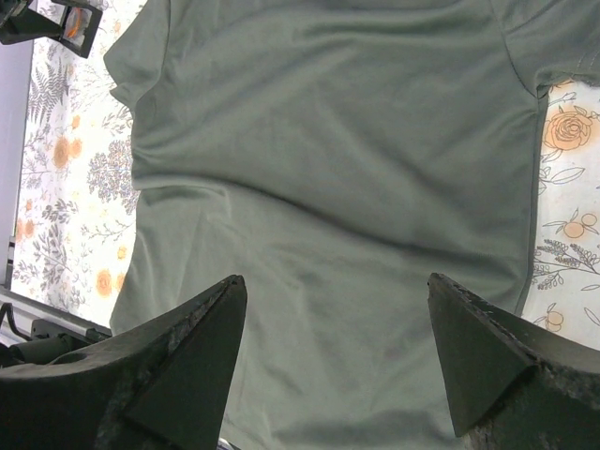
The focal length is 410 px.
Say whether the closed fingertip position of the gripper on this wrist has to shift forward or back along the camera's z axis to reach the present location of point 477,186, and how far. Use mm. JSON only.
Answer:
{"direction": "forward", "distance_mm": 135}

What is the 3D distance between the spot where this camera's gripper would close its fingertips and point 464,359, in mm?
57

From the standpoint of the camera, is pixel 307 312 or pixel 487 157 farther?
pixel 307 312

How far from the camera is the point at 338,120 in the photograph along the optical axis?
0.356 meters

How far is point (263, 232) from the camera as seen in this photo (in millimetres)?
385

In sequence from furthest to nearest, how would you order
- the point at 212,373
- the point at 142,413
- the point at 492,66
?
1. the point at 492,66
2. the point at 212,373
3. the point at 142,413

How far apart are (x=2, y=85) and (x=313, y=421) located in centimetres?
78.7

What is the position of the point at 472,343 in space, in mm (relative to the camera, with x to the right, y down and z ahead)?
(43, 29, 96)

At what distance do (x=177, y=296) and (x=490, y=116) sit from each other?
0.366 m

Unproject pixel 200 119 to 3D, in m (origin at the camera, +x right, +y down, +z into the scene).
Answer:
(-0.109, -0.116, 0.459)

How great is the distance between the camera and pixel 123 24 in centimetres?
55.6

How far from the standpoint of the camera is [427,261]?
30.1cm

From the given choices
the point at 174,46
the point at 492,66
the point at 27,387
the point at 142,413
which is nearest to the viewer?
the point at 27,387

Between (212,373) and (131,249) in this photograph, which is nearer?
(212,373)

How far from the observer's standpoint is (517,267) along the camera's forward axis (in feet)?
0.861

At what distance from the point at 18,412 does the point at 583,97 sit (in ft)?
1.032

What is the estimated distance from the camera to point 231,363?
13.1 centimetres

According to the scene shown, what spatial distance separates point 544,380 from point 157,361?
0.228ft

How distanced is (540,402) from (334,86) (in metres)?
0.335

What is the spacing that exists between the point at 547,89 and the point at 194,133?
34.8cm

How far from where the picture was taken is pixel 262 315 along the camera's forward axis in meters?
0.394

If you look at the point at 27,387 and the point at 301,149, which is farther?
the point at 301,149

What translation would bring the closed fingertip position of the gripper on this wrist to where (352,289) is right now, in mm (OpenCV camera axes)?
(30, 34, 188)

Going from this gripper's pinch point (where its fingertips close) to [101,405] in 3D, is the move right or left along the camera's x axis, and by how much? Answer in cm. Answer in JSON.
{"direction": "left", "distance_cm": 4.3}

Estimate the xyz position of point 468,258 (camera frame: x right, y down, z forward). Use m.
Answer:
(0.123, 0.024, 0.285)

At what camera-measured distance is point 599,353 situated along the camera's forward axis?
0.233 ft

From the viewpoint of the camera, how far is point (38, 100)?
0.678 meters
